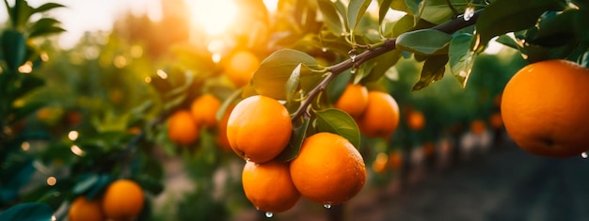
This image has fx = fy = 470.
1. Let me check the distance from the orange at (328, 169) to the tree branch at (372, 55). Use cm. Reply in plain English.
Around 12.8 cm, point to point.
2. does the cluster of orange at (295, 176) exceed 31 cm in distance from the camera
yes
3. How far away does the green leaf at (280, 71) sit from the point where this was shot in cm? Reply in plain English.
Roughly 48.9 cm.
4. the surface at (316, 175) vs the surface at (332, 7), which is further away
Reply in plain English.
The surface at (332, 7) is the more distant one.
